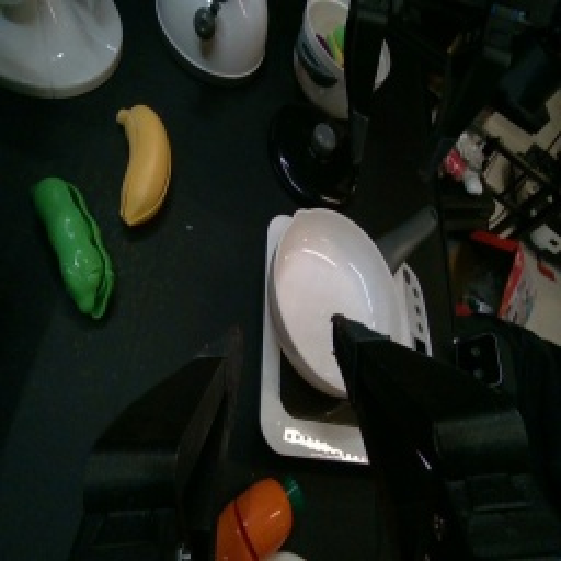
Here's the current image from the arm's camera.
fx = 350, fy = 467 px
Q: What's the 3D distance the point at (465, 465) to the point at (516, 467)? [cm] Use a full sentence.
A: The distance from the point at (465, 465) to the point at (516, 467) is 1.1 centimeters.
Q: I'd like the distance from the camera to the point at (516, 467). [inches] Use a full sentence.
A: In camera coordinates, the point at (516, 467) has a depth of 2.8 inches.
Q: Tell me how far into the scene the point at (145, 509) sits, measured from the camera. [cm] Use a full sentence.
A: In camera coordinates, the point at (145, 509) has a depth of 6.9 centimeters.
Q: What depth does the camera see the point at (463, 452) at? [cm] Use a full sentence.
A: In this image, the depth of the point at (463, 452) is roughly 7.1 centimeters.
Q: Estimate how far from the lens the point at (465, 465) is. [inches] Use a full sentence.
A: From the lens, the point at (465, 465) is about 2.8 inches away.
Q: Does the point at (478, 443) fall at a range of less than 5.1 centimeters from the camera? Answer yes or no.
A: No.
